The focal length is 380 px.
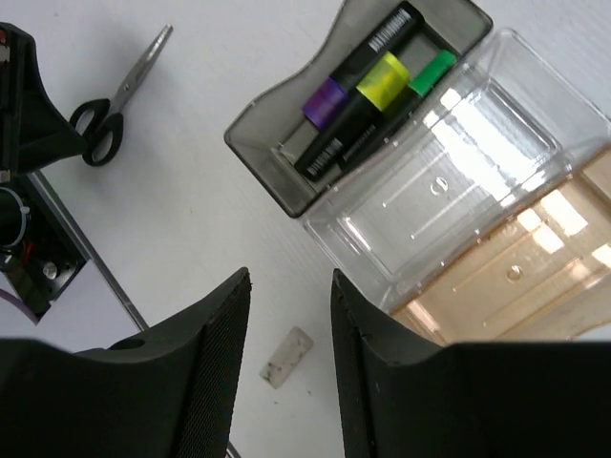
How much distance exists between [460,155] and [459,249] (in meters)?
0.077

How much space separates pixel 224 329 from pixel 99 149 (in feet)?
1.162

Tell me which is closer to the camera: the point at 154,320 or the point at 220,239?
the point at 220,239

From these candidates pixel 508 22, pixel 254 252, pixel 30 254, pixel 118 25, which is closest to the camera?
pixel 508 22

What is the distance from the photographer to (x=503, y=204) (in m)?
0.261

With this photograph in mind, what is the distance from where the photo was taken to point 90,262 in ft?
1.286

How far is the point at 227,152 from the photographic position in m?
0.331

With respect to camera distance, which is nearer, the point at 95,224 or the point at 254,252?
the point at 254,252

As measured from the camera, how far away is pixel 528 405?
31mm

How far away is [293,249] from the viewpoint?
0.317 meters

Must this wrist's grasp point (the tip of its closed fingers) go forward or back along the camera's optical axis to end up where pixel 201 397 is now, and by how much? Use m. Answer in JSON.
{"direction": "back", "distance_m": 0.069}

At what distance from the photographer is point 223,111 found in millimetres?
329

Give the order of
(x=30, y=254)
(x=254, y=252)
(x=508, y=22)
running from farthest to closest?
(x=30, y=254), (x=254, y=252), (x=508, y=22)

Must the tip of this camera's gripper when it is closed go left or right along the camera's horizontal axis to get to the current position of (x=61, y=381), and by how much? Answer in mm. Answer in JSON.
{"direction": "left", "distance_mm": 20}

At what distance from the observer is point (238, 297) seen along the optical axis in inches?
4.65

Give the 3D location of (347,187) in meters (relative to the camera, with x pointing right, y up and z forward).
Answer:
(0.033, 0.037, 0.296)

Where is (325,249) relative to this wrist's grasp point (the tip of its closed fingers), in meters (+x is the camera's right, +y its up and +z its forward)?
(0.022, 0.004, 0.158)

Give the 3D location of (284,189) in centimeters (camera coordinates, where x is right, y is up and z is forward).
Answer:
(-1.6, 3.3, 26.9)

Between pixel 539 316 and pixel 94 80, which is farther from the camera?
pixel 94 80

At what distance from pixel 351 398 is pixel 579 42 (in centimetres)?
28.0

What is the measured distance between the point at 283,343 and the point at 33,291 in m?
0.310

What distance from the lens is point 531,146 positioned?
253mm

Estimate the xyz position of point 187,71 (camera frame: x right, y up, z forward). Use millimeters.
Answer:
(-108, 149, 338)

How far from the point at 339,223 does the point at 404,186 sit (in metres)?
0.058

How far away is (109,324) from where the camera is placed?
0.390m

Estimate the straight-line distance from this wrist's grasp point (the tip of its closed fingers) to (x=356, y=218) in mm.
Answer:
157

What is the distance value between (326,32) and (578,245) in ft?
0.789
